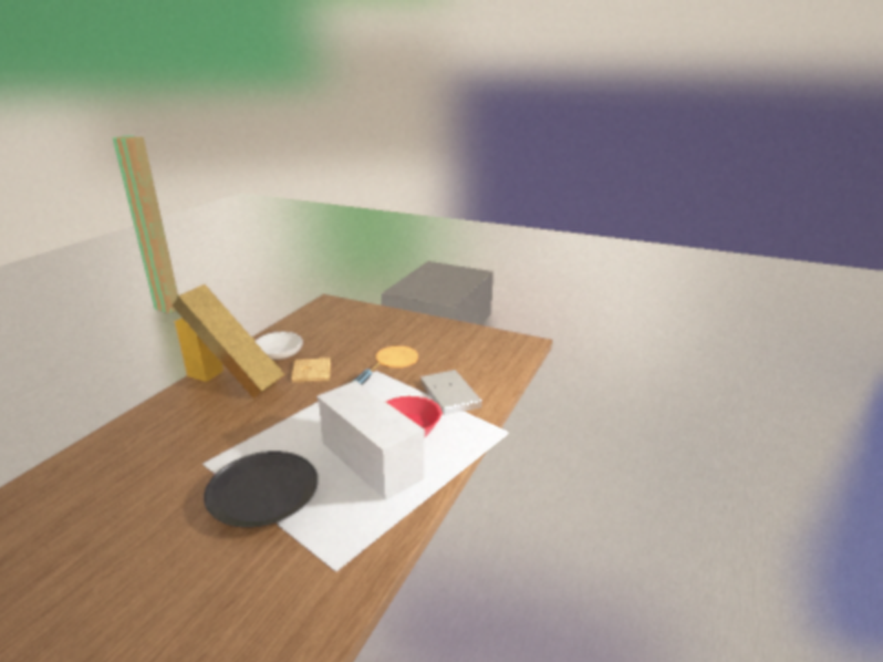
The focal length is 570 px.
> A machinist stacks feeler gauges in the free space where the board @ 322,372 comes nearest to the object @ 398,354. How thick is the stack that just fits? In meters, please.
0.104 m
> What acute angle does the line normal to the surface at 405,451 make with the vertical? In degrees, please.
89 deg
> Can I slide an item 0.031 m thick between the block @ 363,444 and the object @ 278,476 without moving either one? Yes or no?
yes
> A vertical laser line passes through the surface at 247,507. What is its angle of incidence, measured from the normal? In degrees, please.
0 deg
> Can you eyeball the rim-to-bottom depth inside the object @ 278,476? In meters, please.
0.012 m
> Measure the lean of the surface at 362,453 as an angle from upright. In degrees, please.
0 deg
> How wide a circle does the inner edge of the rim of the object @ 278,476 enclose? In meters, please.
0.175 m
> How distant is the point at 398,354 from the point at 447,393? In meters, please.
0.215 m
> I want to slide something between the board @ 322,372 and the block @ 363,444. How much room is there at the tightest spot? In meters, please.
0.190 m
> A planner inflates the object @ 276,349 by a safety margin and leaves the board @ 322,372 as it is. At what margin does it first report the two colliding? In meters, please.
0.018 m
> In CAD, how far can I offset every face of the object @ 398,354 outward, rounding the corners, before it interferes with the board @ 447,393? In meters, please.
0.083 m
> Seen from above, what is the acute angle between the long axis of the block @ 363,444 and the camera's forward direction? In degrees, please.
41 deg
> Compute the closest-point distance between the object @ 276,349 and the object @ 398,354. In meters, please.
0.177 m
